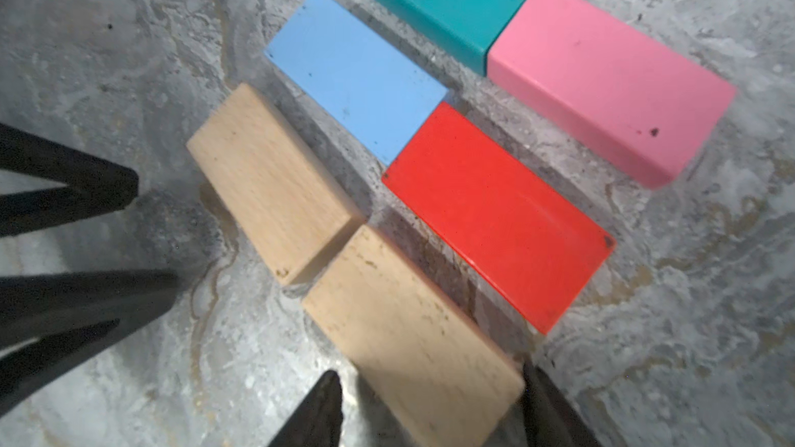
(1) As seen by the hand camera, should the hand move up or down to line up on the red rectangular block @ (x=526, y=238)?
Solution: Up.
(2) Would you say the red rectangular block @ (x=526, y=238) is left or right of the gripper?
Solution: Right.
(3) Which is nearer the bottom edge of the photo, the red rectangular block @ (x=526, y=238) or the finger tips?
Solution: The finger tips.
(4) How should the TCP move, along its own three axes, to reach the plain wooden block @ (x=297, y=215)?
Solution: 4.1 centimetres to the left, 3.8 centimetres up, 2.5 centimetres forward.
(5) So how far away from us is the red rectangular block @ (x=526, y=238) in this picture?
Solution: 9.0 centimetres.
